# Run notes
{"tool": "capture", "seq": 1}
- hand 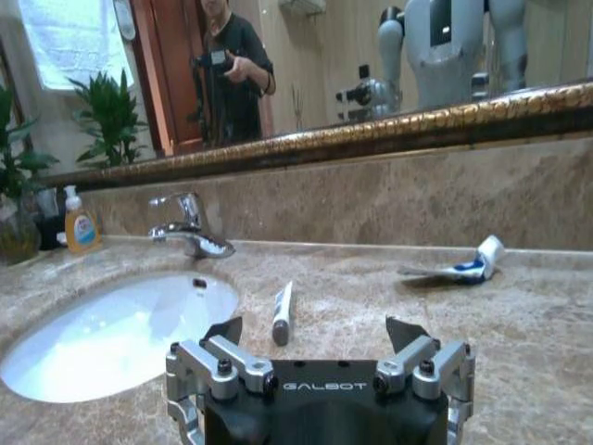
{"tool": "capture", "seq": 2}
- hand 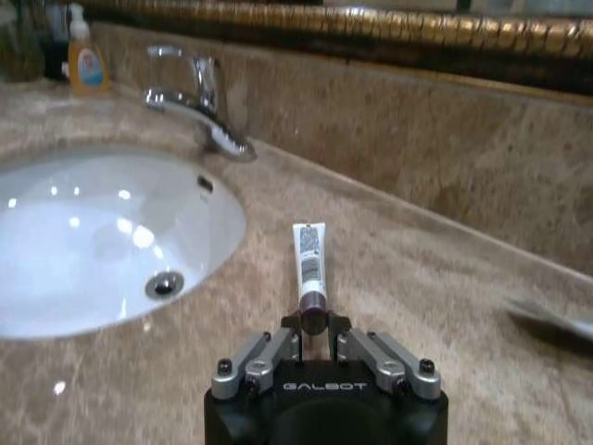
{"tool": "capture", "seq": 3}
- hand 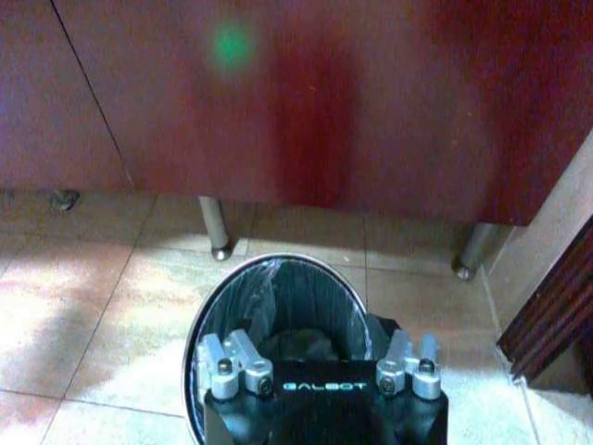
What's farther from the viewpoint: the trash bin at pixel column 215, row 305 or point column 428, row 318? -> Point column 428, row 318.
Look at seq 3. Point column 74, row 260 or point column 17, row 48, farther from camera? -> Point column 74, row 260.
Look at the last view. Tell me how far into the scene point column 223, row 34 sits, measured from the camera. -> ~413 millimetres.
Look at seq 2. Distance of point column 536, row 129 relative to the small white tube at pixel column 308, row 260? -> ~268 millimetres.
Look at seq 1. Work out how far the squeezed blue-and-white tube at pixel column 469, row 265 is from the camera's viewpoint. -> ~420 millimetres.
